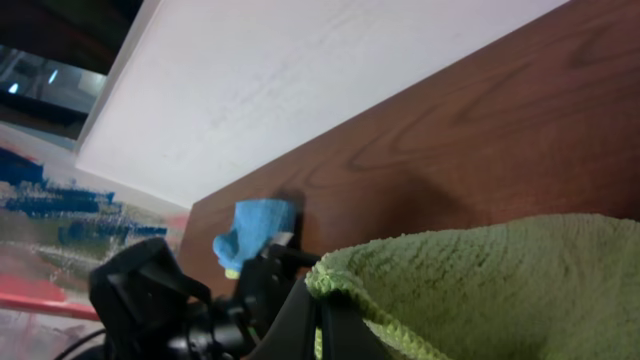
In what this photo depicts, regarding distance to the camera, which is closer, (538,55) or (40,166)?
(538,55)

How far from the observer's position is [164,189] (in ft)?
3.851

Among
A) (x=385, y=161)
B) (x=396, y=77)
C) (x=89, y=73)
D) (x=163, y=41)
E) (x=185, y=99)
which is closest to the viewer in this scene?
(x=385, y=161)

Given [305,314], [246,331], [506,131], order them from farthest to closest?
[506,131], [246,331], [305,314]

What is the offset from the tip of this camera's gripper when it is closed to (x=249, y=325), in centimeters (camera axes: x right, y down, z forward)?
(-5.5, 8.5, 16.8)

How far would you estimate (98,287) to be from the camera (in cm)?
25.7

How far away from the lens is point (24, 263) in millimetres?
964

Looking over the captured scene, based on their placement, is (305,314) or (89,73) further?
(89,73)

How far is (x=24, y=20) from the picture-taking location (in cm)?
66.0

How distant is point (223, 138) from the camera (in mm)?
817

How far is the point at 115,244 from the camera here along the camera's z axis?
1133mm

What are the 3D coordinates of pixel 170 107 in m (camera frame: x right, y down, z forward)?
(-0.342, -0.166, 0.754)

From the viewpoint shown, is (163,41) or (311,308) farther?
(163,41)

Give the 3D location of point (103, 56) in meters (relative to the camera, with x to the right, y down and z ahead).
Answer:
(-0.466, -0.266, 0.701)

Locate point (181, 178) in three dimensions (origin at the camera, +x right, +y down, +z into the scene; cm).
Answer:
(-44.7, 0.0, 106.9)

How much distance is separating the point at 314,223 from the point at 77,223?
0.936 metres

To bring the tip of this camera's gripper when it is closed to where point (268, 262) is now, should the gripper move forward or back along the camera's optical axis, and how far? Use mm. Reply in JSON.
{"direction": "forward", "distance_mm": 189}

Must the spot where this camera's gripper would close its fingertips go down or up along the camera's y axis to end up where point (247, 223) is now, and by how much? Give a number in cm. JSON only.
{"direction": "down", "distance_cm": 5.1}

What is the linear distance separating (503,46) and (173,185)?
3.435 ft

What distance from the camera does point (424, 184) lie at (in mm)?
434

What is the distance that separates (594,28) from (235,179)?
2.816 ft

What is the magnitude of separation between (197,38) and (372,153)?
36.8cm

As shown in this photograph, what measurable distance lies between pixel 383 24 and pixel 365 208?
27.5cm

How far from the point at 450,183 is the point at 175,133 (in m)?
0.706

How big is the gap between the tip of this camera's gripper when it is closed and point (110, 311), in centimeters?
24.7

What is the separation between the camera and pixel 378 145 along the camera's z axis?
536mm

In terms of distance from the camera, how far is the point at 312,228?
573 mm
